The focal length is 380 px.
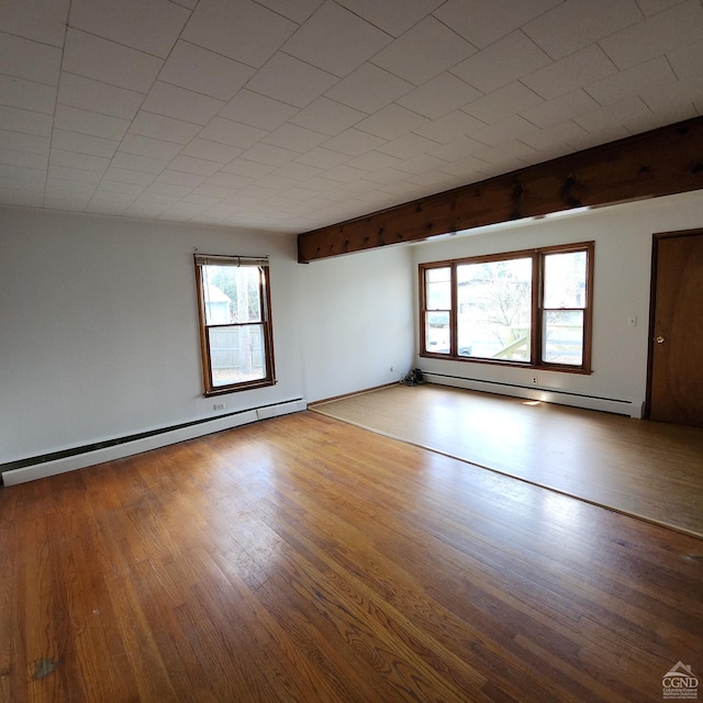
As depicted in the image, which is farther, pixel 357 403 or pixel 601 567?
pixel 357 403

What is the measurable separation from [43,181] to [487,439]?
4686 mm

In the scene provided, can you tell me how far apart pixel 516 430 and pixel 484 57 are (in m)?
3.87

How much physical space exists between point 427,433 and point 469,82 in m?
3.54

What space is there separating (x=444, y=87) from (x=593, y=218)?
4155 mm

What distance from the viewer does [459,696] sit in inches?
59.2

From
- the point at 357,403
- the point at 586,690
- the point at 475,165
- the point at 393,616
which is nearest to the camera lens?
the point at 586,690

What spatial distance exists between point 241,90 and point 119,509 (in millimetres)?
3139

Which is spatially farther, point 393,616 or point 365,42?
point 393,616

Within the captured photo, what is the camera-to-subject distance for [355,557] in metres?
2.36

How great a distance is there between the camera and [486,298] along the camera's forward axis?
6.40 metres

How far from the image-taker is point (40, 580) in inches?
89.8

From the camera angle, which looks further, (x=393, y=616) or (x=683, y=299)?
(x=683, y=299)

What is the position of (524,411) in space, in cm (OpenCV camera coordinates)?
(238, 82, 525)

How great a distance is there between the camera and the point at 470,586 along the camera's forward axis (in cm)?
208

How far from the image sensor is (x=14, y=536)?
2770 millimetres

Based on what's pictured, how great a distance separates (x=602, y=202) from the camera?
8.86 ft

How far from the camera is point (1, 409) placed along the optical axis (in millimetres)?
3598

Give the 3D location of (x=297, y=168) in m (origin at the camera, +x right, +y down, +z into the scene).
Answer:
(-0.41, -1.37, 2.86)

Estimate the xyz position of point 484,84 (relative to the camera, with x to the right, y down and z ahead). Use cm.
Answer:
(64, -129, 183)

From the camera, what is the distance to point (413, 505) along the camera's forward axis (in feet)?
9.59

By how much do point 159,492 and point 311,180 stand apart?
2975 mm

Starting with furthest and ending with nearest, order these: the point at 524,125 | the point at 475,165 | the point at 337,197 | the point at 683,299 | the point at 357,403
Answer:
the point at 357,403
the point at 683,299
the point at 337,197
the point at 475,165
the point at 524,125
